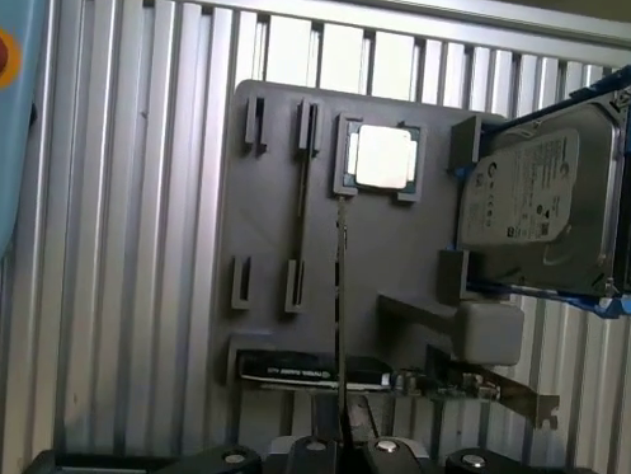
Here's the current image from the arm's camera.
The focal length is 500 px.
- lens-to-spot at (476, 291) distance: 347 millimetres
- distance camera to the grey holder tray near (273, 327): 355 millimetres
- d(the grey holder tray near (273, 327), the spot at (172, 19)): 229 millimetres
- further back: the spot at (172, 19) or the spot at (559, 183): the spot at (172, 19)
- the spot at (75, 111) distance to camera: 343 millimetres
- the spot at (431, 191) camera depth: 381 millimetres
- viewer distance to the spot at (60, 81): 340 millimetres
